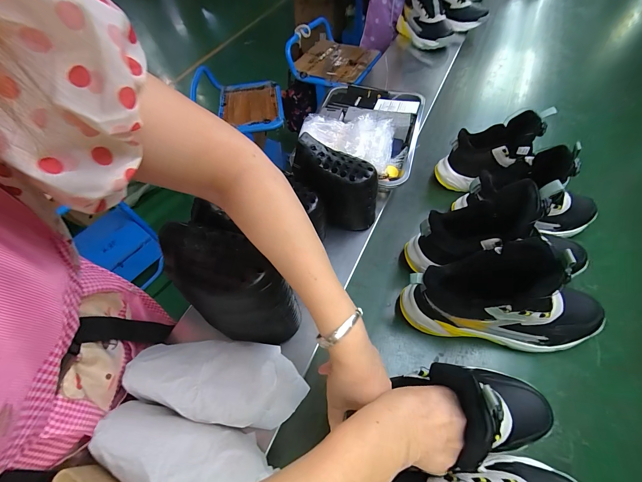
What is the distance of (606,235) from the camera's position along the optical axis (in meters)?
0.531

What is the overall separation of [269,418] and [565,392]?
0.429m

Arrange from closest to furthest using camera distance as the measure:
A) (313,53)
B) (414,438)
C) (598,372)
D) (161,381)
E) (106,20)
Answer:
(106,20) < (414,438) < (161,381) < (598,372) < (313,53)

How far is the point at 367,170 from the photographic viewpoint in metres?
0.442

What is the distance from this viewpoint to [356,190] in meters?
0.449

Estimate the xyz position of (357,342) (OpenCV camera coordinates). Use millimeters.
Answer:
(35, 97, 262)

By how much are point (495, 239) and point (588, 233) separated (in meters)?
0.288

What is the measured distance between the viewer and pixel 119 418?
0.328 m

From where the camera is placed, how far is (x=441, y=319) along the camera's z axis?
0.419 metres

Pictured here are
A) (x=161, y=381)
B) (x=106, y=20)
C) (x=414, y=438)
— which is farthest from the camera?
(x=161, y=381)

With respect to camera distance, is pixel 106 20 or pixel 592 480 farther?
pixel 592 480

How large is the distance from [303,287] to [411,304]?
10.12 inches

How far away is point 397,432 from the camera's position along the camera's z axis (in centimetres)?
23.7

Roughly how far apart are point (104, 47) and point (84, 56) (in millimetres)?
11

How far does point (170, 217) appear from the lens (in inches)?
58.93

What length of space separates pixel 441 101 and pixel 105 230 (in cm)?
135.0

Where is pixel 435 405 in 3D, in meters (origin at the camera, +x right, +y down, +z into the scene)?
(0.112, 0.160, 0.266)

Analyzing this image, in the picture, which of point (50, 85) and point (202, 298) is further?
point (202, 298)

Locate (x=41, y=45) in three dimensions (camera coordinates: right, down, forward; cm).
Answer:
(-13.7, -9.6, 13.3)

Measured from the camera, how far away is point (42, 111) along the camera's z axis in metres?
0.142

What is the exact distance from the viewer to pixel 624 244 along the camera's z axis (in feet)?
1.759

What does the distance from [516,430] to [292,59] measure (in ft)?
4.640

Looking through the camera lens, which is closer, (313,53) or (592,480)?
(592,480)
